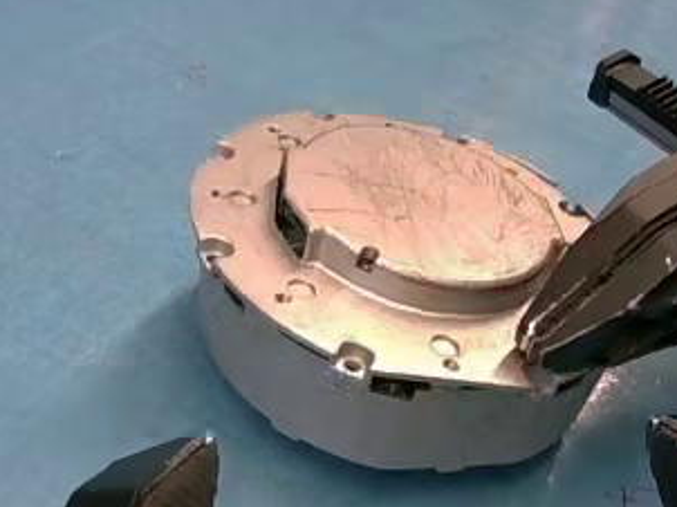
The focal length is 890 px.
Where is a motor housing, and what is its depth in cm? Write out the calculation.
Pixel: (355, 393)
Endpoints: (199, 303), (541, 282)
Apparent span = sqrt((541 - 199)^2 + (303 - 282)^2) = 343 px
Actual span: about 6.9 cm
Distance = focal length * actual span / apparent span = 890 * 6.9 / 343 = 17.9 cm
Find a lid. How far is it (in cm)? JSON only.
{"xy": [422, 214], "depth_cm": 18.0}
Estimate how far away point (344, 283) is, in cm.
17.0
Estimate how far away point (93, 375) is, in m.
0.190
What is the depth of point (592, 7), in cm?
39.8
